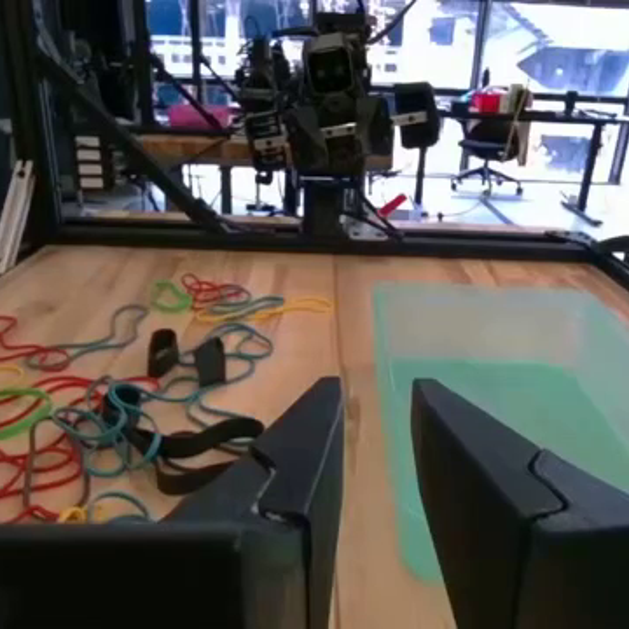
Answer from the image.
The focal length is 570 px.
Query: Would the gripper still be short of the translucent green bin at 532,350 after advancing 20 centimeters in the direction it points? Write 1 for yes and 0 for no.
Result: 1
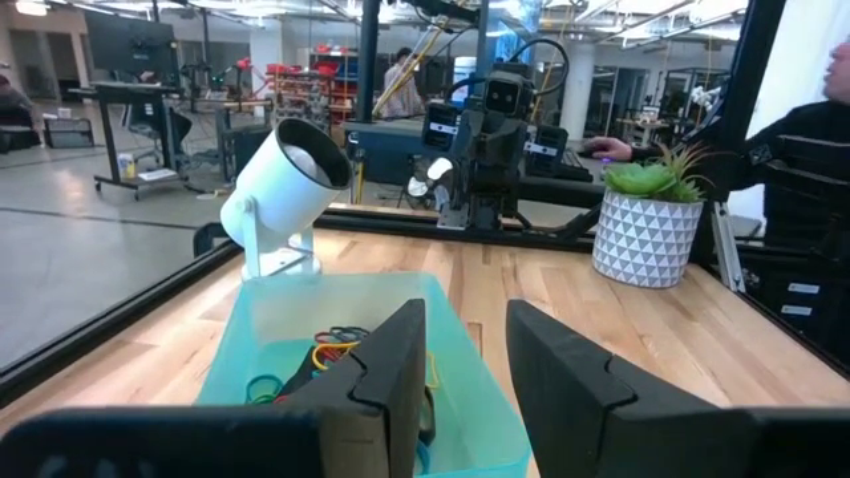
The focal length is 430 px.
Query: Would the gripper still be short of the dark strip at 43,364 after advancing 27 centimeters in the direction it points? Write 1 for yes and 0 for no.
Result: 0
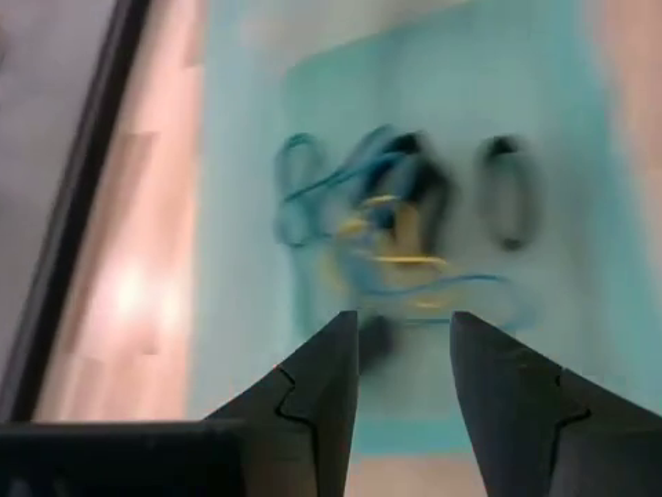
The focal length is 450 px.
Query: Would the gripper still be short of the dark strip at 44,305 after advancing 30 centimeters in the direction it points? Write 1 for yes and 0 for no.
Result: 0
